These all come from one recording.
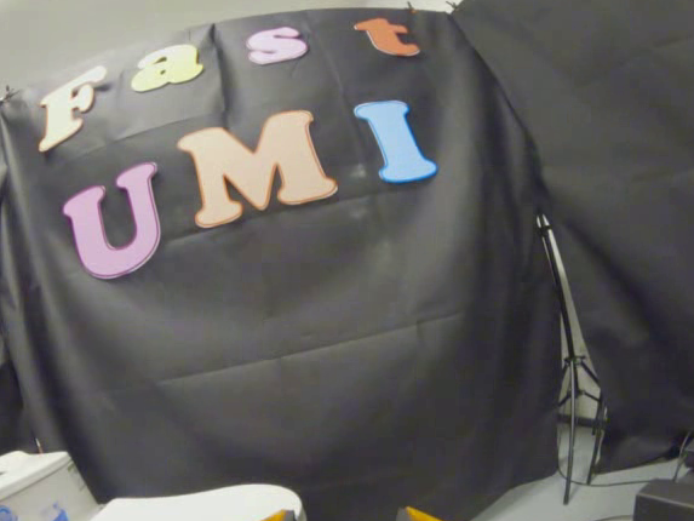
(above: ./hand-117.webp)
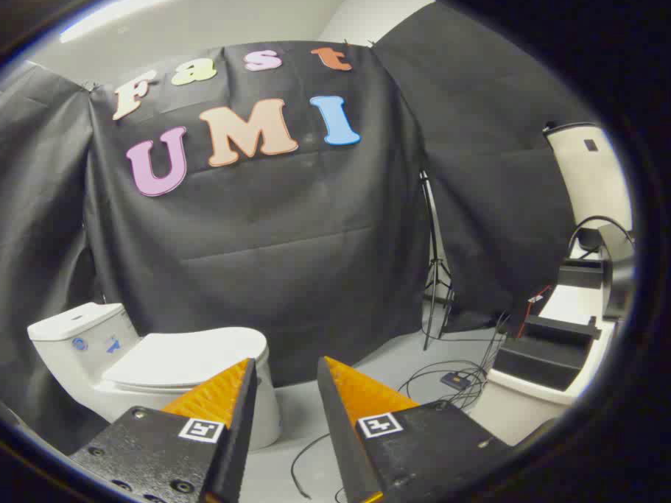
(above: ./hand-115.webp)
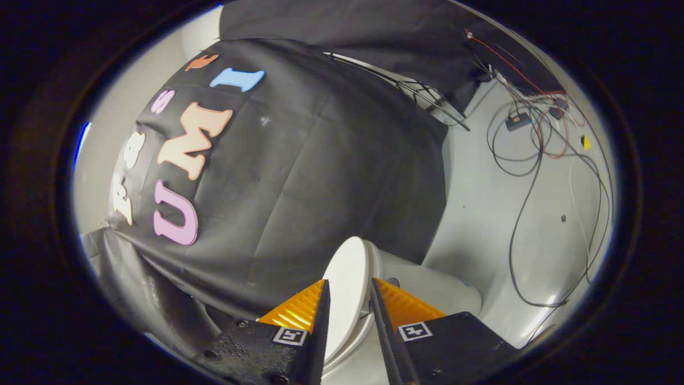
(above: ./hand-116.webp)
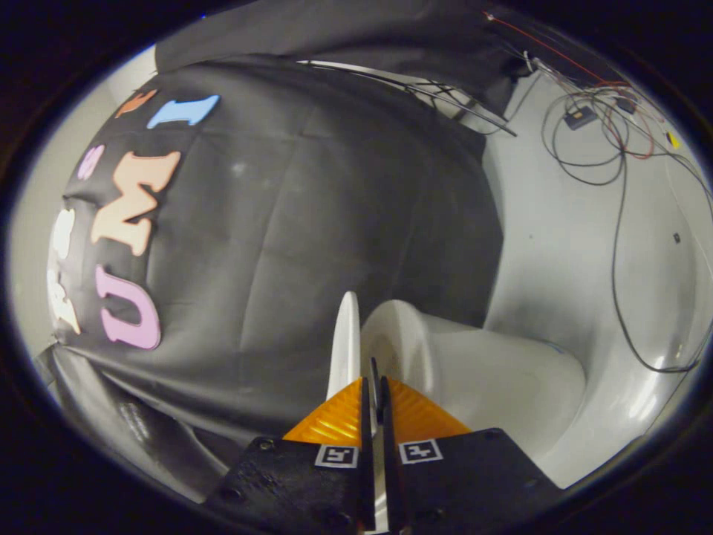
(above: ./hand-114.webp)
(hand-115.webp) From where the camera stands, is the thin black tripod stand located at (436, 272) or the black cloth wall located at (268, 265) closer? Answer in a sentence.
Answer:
Of the thin black tripod stand located at (436, 272) and the black cloth wall located at (268, 265), the shallower in depth is the black cloth wall.
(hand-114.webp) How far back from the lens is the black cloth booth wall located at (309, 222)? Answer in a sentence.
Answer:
The z-distance from the camera to the black cloth booth wall located at (309, 222) is 44.6 centimeters.
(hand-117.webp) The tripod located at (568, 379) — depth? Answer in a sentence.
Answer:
The estimated depth of the tripod located at (568, 379) from the camera is 88.0 centimeters.
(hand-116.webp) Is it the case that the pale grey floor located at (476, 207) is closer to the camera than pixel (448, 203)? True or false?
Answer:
True.
